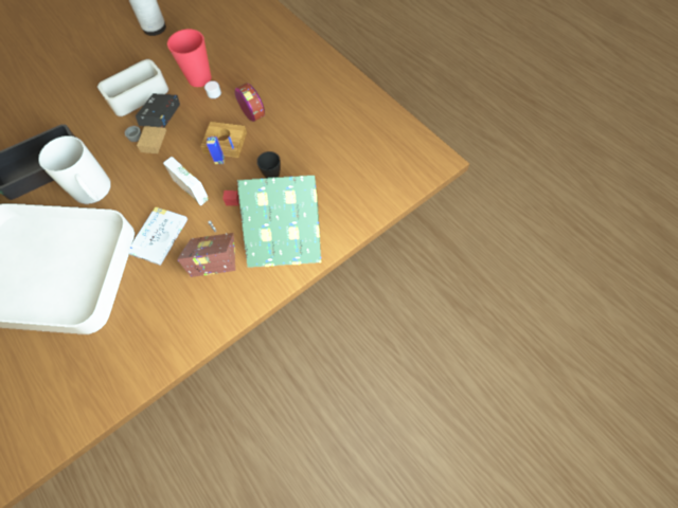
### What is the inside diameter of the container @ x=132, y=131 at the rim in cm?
3 centimetres.

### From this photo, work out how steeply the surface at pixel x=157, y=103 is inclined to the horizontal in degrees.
16°.

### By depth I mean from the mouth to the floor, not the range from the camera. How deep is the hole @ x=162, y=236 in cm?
1 centimetre.

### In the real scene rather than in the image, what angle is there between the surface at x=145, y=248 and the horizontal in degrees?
0°.

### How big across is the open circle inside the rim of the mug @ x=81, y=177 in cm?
9 centimetres.

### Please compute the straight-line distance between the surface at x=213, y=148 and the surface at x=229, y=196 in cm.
12 centimetres.

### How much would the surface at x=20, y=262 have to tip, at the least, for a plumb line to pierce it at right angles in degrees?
0°.

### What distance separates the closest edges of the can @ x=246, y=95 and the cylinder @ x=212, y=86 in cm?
7 centimetres.

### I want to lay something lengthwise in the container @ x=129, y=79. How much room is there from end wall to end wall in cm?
13 centimetres.

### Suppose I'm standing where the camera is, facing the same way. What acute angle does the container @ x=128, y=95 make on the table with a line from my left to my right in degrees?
38°.

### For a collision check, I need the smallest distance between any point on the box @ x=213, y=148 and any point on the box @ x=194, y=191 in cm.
7 centimetres.

